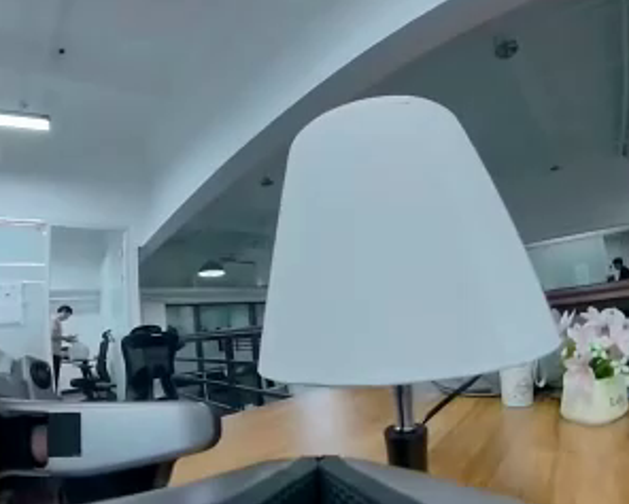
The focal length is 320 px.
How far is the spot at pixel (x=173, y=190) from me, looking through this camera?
roughly 279.9 cm

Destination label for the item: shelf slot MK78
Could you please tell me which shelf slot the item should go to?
Shelf slot MK78

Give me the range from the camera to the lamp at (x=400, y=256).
roughly 15.1 cm

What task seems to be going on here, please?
Possibly approaching or handling a table lamp

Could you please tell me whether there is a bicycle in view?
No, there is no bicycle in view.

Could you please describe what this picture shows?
A table lamp with a white shade stands on a wooden surface beside a pot of pink and white flowers, with an office-like space containing chairs and a standing person in the background.

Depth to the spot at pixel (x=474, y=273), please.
roughly 14.4 cm

